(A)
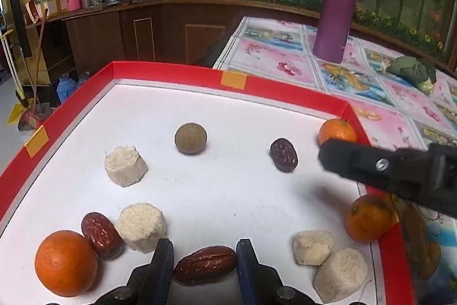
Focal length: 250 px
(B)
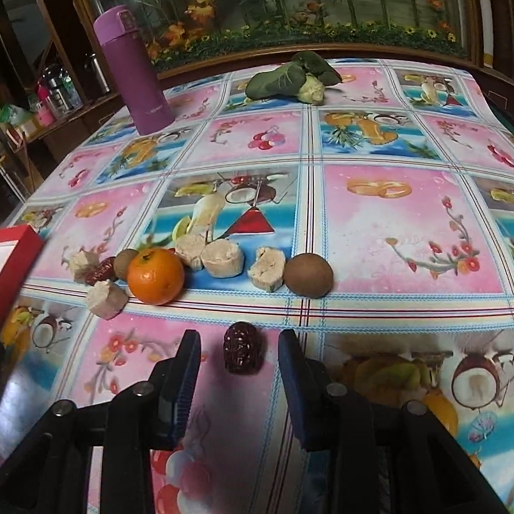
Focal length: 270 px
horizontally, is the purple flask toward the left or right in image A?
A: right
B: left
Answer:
A
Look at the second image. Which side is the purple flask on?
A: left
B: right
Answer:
A
